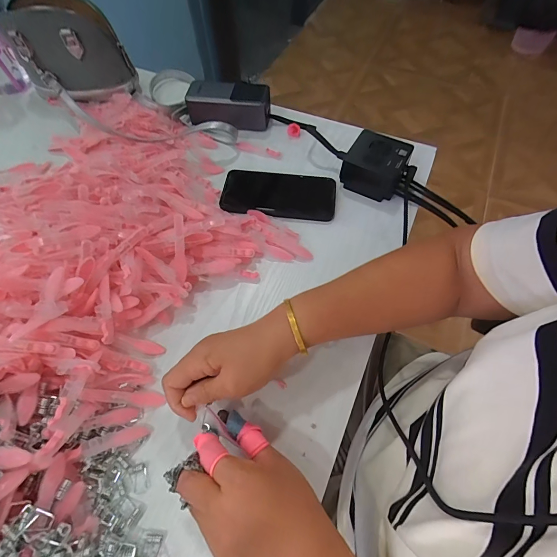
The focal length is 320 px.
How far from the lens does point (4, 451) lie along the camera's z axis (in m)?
0.259

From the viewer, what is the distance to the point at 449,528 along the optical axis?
21.0 cm

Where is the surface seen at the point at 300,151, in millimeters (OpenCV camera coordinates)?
(34, -203, 515)

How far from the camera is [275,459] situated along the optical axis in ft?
0.861

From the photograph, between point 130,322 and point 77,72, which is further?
point 77,72

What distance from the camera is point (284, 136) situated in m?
0.532

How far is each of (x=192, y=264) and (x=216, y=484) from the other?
23.1 centimetres

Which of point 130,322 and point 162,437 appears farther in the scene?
point 130,322

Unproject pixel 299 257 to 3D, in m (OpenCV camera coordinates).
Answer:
(0.027, -0.027, 0.414)

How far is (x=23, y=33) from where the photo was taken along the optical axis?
1.615ft

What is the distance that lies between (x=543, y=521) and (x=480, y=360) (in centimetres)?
11.0

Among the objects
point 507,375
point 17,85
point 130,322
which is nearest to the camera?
point 507,375

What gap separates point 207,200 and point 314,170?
0.545ft

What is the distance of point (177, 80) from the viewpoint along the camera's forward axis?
0.629 metres

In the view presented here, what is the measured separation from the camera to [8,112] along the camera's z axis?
57.2cm

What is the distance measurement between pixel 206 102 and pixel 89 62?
0.203m

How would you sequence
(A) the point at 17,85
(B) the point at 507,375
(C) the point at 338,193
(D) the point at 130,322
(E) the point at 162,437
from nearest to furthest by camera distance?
(B) the point at 507,375 < (E) the point at 162,437 < (D) the point at 130,322 < (C) the point at 338,193 < (A) the point at 17,85

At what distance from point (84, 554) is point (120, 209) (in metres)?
0.327

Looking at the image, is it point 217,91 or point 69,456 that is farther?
point 217,91

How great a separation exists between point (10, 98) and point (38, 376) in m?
0.585

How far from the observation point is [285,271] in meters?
0.408

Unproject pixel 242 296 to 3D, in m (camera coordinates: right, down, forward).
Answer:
(-0.044, 0.022, 0.394)

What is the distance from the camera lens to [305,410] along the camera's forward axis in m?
0.327
